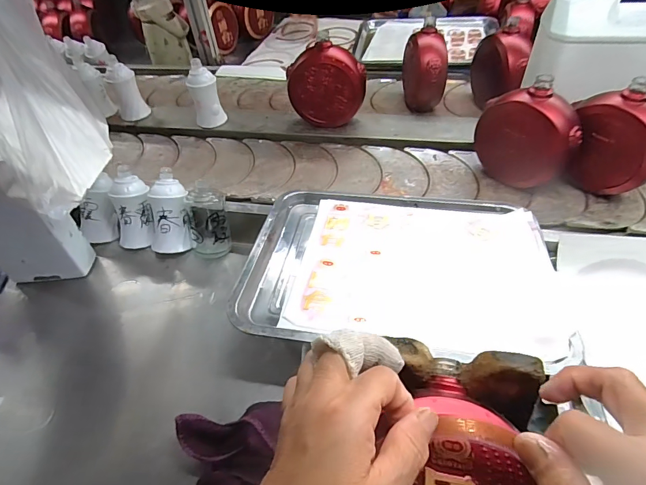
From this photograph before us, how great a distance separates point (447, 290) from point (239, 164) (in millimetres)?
439

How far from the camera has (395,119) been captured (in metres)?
0.758

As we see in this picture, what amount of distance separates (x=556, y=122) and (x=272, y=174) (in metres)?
0.430

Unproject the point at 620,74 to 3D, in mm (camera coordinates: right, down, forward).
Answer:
(411, -232, 530)

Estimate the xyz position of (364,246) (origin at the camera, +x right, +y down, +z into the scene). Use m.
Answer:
(0.053, 0.006, 0.493)

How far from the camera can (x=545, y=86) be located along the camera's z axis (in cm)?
51.1

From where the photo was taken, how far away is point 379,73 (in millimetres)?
927

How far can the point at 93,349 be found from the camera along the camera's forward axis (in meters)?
0.618

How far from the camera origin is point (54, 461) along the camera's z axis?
1.932 feet

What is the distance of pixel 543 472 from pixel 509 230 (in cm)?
34.0

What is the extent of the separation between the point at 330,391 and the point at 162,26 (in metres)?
1.130

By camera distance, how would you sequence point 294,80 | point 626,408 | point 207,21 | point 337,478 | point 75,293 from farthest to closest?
point 207,21, point 294,80, point 75,293, point 626,408, point 337,478

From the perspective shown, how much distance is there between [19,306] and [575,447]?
26.53 inches

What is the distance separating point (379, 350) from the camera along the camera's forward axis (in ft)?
0.814

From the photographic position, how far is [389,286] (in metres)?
0.448

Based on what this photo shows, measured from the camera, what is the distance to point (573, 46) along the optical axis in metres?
0.533

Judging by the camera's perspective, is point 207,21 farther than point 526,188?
Yes

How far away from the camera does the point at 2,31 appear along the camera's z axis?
1.168 ft

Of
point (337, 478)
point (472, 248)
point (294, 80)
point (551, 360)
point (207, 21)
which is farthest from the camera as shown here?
point (207, 21)

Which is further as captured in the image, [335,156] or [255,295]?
[335,156]

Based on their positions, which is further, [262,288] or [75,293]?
[75,293]

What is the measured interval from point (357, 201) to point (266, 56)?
83.0cm

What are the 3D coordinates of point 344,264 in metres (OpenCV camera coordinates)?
(0.026, 0.027, 0.475)
